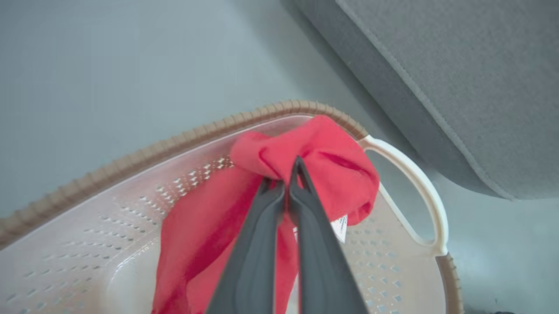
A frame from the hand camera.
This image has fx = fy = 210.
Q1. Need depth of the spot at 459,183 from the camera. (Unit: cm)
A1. 37.3

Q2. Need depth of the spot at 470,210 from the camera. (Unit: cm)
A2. 42.8

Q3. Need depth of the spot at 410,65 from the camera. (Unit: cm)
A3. 31.5

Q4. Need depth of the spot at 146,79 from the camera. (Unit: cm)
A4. 28.7

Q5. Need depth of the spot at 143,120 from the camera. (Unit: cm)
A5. 27.0

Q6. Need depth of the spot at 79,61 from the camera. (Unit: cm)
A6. 25.6

